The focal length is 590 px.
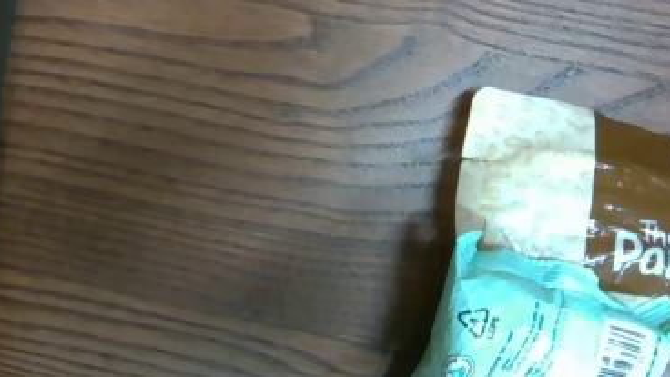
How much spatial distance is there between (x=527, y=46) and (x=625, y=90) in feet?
0.132

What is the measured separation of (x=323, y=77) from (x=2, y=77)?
128 mm

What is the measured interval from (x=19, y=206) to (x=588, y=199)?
8.47 inches

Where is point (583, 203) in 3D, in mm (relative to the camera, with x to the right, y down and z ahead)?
(83, 5, 208)

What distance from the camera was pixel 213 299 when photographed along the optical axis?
235 mm

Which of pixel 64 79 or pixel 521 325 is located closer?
pixel 521 325

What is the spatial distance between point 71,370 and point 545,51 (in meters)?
0.227

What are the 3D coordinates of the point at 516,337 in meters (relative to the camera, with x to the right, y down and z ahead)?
(0.055, 0.046, 0.185)

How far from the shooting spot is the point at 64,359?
0.235 meters

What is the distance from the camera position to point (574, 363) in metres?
0.188

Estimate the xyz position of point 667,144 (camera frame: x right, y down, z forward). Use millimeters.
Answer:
(118, -15, 223)

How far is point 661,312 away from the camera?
0.200 m

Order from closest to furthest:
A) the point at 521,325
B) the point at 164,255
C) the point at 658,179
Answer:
the point at 521,325 → the point at 658,179 → the point at 164,255

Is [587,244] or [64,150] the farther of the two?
[64,150]

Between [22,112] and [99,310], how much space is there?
86mm

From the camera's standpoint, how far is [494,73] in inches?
9.12

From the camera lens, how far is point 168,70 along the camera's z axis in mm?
228

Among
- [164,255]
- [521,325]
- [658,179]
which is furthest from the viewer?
[164,255]

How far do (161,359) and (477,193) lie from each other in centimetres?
14.1

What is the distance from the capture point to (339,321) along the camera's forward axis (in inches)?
9.34

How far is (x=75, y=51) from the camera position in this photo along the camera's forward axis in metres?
0.226

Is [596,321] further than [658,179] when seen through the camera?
No

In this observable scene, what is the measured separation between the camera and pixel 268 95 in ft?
0.754
